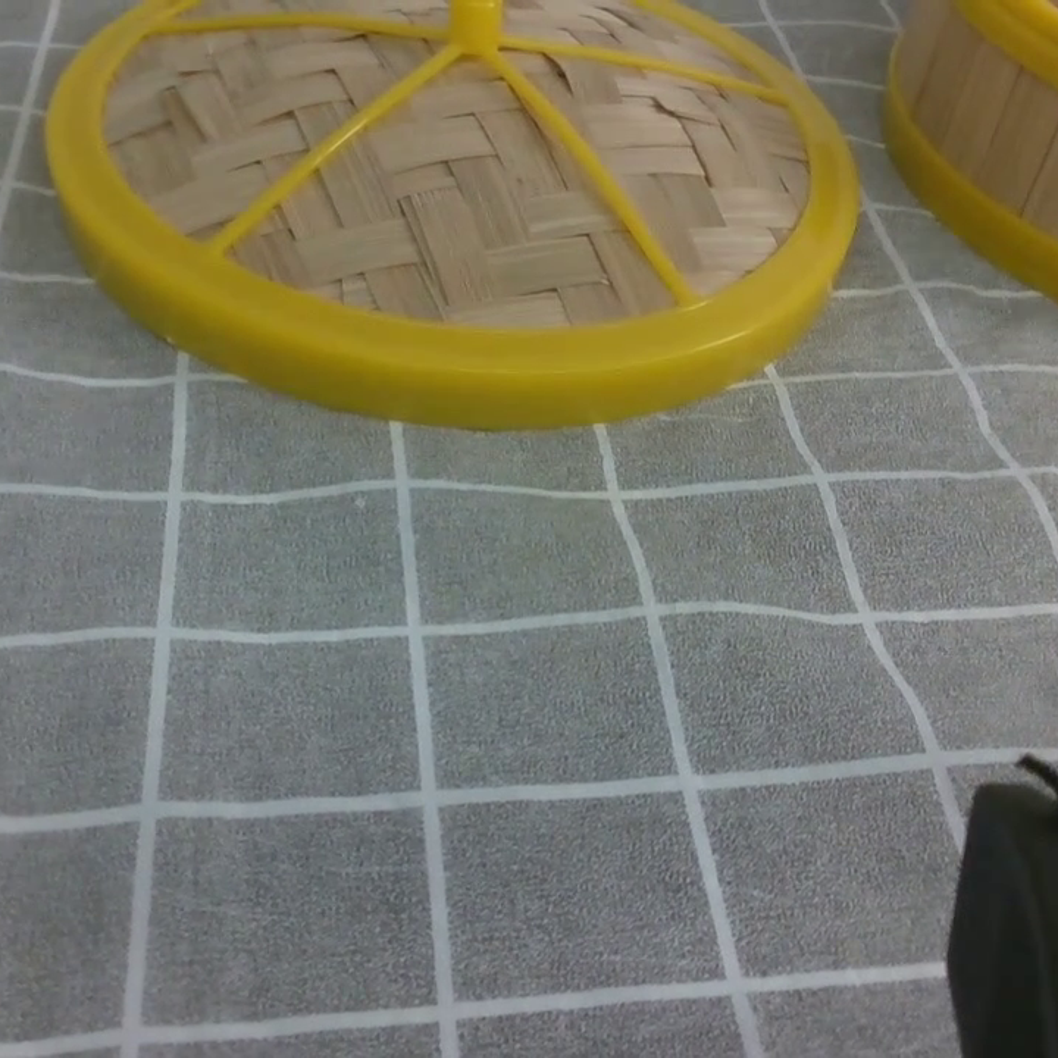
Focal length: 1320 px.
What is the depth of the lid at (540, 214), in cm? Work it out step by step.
Physical size ≈ 20.6 cm
Edges: (66, 214), (857, 214)
Size in pixels = 857 - 66 = 791 px
Distance from the camera = focal length * physical size / size in pixels = 1320 * 20.6 / 791 = 34.4 cm
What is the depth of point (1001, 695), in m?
0.27
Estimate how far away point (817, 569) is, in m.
0.29
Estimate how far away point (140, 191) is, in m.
0.32
